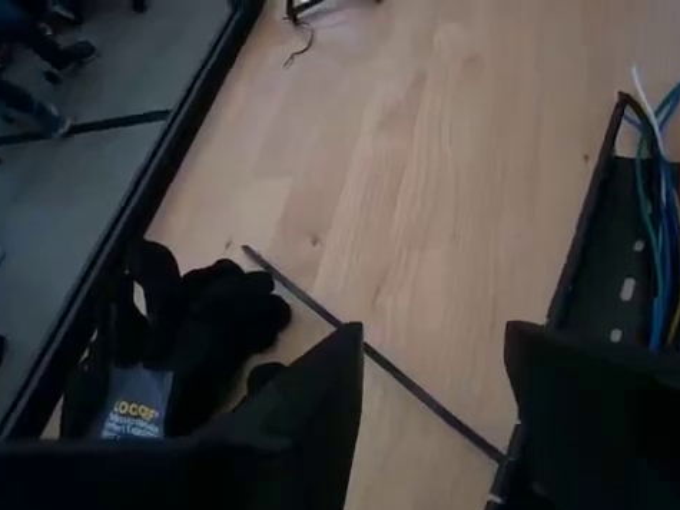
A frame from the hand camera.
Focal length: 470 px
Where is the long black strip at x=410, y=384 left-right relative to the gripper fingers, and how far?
Left by 0.5 centimetres
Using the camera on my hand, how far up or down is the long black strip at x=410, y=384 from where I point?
Down by 8.4 centimetres
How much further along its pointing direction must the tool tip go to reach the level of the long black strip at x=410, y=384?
10.4 centimetres
